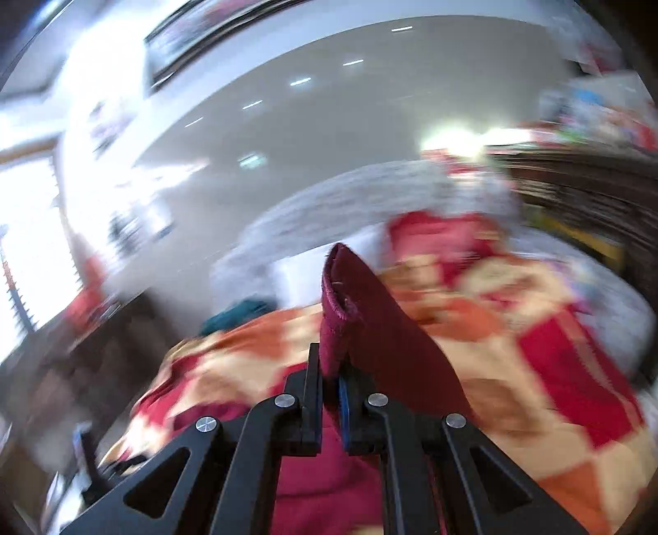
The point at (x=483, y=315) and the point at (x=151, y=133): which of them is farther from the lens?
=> The point at (x=151, y=133).
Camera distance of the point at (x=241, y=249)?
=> 1.082 meters.
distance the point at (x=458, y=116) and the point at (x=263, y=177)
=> 1.030 meters.
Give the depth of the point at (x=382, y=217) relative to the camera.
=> 0.851 meters.
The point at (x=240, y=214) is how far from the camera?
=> 1.284 meters.
